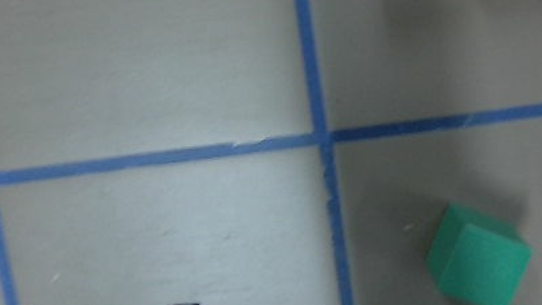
The green cube has a width of 6.5 centimeters.
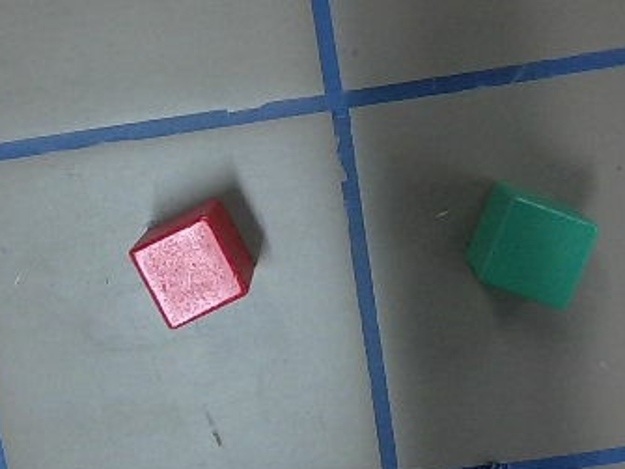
The red block has a width of 5.9 centimeters.
